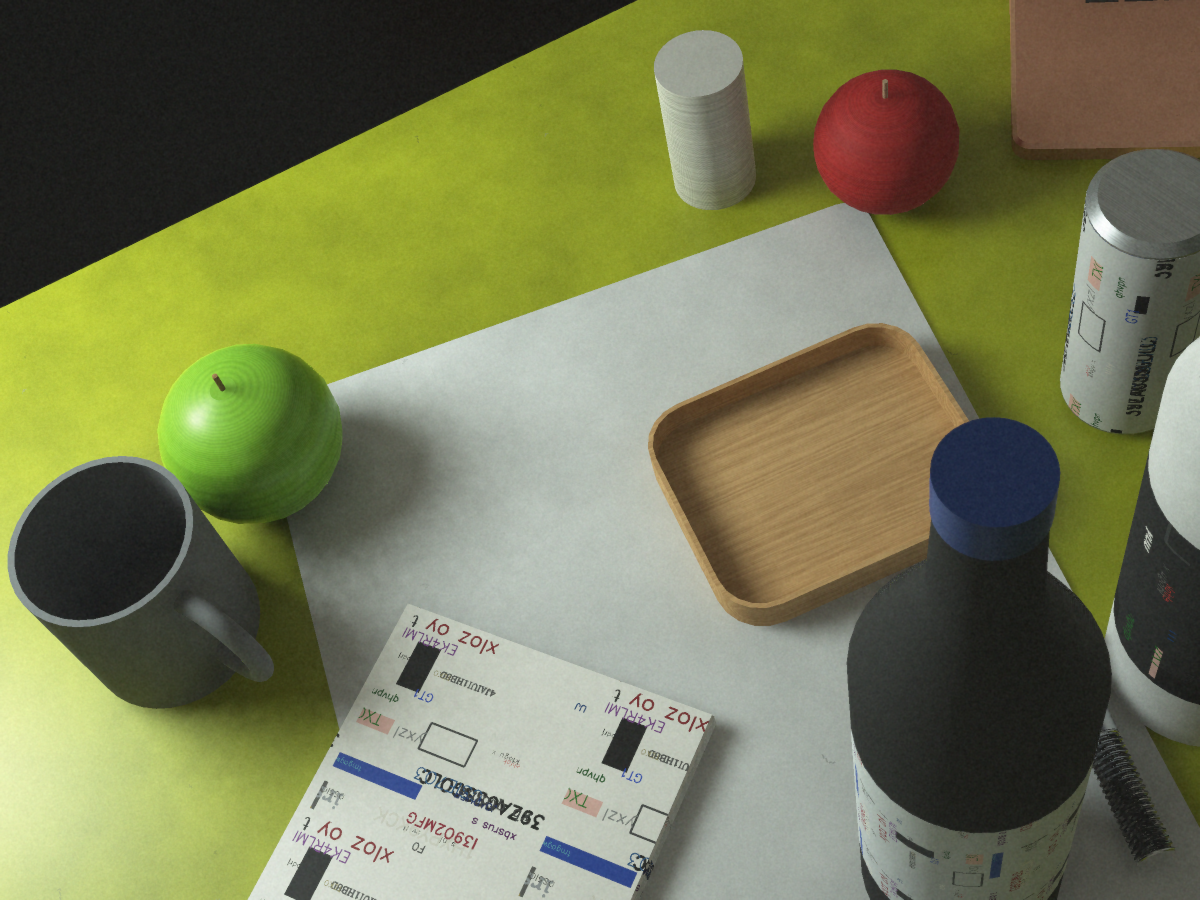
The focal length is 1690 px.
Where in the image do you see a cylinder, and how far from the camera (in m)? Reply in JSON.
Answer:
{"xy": [706, 118], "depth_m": 0.782}

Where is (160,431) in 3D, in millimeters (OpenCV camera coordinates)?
(-194, -8, 746)

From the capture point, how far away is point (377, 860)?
680mm

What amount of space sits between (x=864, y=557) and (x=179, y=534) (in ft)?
1.004

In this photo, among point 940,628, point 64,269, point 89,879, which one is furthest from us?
point 64,269

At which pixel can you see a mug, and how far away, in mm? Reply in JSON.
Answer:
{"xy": [119, 559], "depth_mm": 766}

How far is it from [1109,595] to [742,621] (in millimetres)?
152

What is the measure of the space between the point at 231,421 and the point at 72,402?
0.154 metres

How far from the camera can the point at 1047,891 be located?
1.940 feet

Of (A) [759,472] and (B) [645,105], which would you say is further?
(B) [645,105]

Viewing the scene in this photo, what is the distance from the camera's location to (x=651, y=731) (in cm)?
69.1

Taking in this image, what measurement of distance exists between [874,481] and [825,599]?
6.1cm

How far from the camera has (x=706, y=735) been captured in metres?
0.688

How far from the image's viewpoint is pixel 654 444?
75.6 cm

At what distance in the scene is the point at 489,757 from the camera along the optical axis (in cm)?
69.6

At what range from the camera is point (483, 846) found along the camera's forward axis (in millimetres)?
676

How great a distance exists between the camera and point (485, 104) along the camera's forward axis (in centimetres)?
89.9

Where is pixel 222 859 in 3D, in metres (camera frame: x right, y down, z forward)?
(-0.157, 0.170, 0.702)

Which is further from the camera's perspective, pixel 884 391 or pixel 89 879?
pixel 884 391
